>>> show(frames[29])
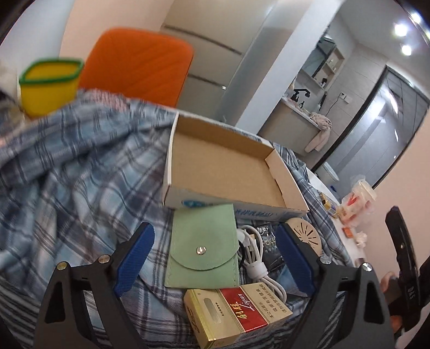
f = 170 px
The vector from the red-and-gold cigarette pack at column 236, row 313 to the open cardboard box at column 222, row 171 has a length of 22.6 centimeters.
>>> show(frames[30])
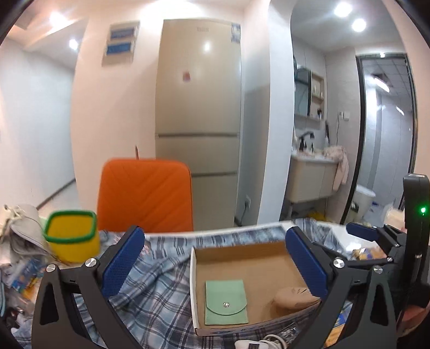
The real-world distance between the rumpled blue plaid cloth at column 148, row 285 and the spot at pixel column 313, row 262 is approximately 28.3 centimeters.
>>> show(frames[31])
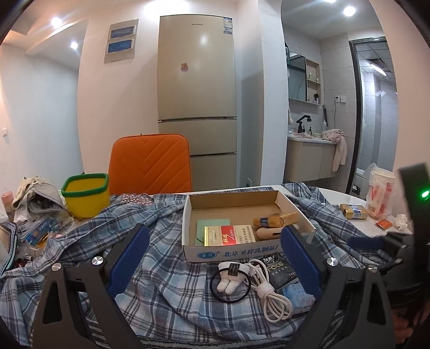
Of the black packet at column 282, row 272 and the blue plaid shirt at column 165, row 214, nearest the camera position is the black packet.
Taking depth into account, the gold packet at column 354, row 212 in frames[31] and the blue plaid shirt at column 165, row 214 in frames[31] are 49.1 centimeters apart.
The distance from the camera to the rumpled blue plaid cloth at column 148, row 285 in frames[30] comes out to 23.6 centimeters.
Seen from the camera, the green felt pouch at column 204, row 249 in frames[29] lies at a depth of 15.0 centimeters.
